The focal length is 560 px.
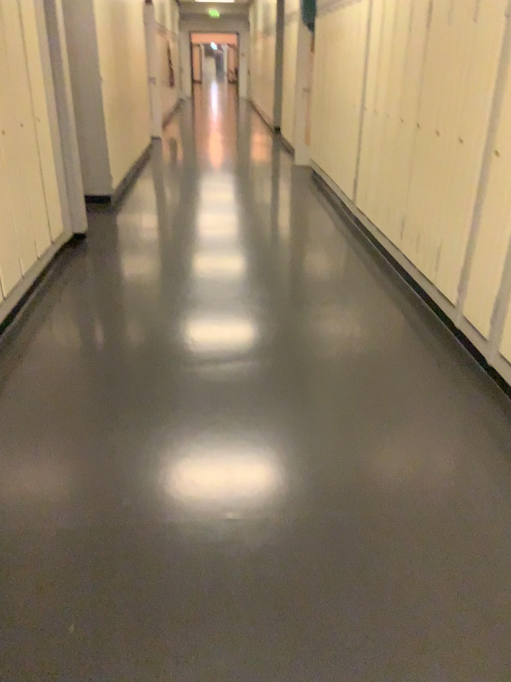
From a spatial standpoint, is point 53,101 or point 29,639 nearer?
point 29,639

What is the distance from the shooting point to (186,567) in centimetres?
163

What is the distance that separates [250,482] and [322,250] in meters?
2.67

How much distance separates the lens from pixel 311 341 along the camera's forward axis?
9.61 feet

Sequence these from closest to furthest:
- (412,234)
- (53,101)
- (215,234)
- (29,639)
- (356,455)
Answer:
(29,639)
(356,455)
(412,234)
(53,101)
(215,234)

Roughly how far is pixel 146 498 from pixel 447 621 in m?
0.97

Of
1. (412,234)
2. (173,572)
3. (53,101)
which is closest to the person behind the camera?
(173,572)

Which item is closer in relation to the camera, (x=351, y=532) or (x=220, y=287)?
(x=351, y=532)

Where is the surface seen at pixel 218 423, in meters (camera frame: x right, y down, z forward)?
(-0.14, 0.36, 2.26)

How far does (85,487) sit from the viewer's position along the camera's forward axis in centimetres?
192

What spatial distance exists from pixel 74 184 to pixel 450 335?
3040 mm

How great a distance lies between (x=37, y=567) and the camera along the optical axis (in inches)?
63.6

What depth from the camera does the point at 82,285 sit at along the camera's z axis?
11.8 feet

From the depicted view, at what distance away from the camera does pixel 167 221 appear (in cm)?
489

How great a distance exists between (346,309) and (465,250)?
0.82 meters

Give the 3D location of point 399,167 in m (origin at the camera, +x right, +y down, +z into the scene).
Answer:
(0.92, -1.05, 3.60)

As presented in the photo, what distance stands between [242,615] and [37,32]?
139 inches

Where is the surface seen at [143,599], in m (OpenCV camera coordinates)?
(-0.30, 0.72, 1.53)

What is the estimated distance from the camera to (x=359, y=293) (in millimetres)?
3535

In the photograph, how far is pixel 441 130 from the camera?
116 inches

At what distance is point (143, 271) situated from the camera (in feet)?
12.5

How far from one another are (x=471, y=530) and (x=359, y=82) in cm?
378
